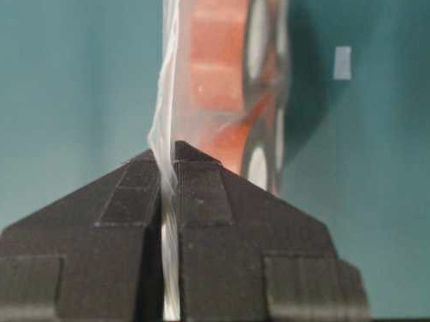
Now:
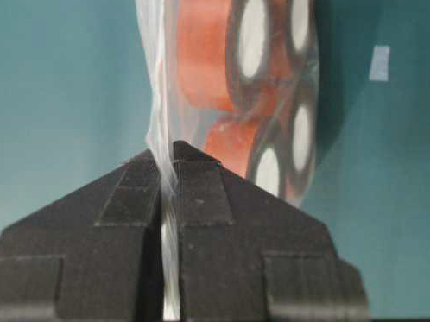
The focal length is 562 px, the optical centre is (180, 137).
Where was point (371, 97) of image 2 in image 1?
[336, 96]
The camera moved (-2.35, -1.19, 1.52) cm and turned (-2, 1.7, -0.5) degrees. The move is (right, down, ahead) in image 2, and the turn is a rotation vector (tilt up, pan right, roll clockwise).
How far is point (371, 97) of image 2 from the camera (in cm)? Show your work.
In image 1: (336, 96)
Lens distortion: small
Corrected for the turn = (336, 96) rotated by (2, -1.7, 0.5) degrees = (319, 78)
Parallax in x = 319 − 371 = -52 px
Pixels from centre = 319 − 180 = 139 px
Depth = (focal length × move right − pixels from centre × move ahead) / parallax = (562 × (-2.35) − 139 × 1.52) / (-52) = (-1320.7 − 211.28) / (-52) = -1531.98 / (-52) = 29.5 cm
